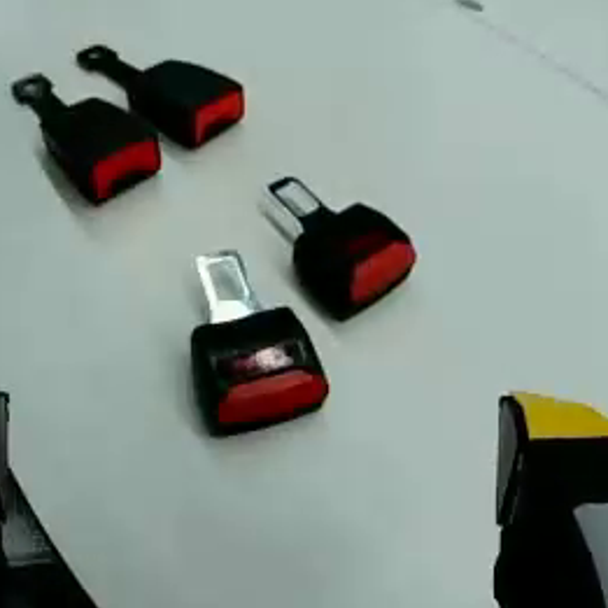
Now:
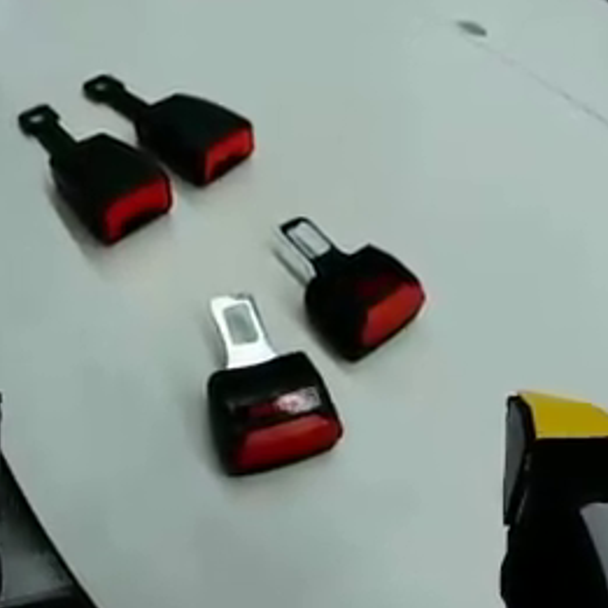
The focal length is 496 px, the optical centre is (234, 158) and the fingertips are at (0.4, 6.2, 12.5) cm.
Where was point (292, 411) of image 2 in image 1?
[276, 365]
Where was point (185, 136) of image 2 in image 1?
[175, 99]
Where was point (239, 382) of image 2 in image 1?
[222, 337]
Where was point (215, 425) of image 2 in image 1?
[198, 381]
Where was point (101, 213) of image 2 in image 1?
[90, 173]
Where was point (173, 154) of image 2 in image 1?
[164, 118]
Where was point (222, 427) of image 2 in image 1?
[205, 383]
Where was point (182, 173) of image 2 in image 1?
[173, 136]
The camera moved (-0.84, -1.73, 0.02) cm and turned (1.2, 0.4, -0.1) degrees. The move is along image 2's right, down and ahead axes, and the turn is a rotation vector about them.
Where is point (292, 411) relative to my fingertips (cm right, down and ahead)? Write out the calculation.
In image 1: (276, 365)
Lens distortion: too large to triangulate
Depth ~ 18.9 cm
Right of the camera ~ 2.4 cm
Down from the camera ~ 10.6 cm
From the fingertips = (right, down, depth) - fingertips = (2.4, 10.6, 18.9) - (0.4, 6.2, 12.5) = (2.0, 4.4, 6.4) cm
Would the fingertips close on that exact spot? no
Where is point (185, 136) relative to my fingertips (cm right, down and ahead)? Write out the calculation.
In image 1: (175, 99)
Lens distortion: small
Corrected for the turn = (175, 99) rotated by (-1.2, -0.4, 0.1) degrees = (172, 109)
Shift in y = 109 - 136 = -27 px
Pixels from centre = 109 - 158 = -49 px
Depth = (focal length * move down - pixels from centre * move ahead) / shift = (496 * (-1.73) - (-49) * 0.02) / (-27) = (-858.08 - (-0.98)) / (-27) = -857.1 / (-27) = 31.7 cm
Right of the camera = (x - centre x) * depth / focal length = (185 - 234) * 31.7 / 496 = -3.1 cm
Down from the camera = (y - centre y) * depth / focal length = (136 - 158) * 31.7 / 496 = -1.4 cm
From the fingertips = (right, down, depth) - fingertips = (-3.1, -1.4, 31.7) - (0.4, 6.2, 12.5) = (-3.5, -7.6, 19.2) cm
Would the fingertips close on that exact spot? no
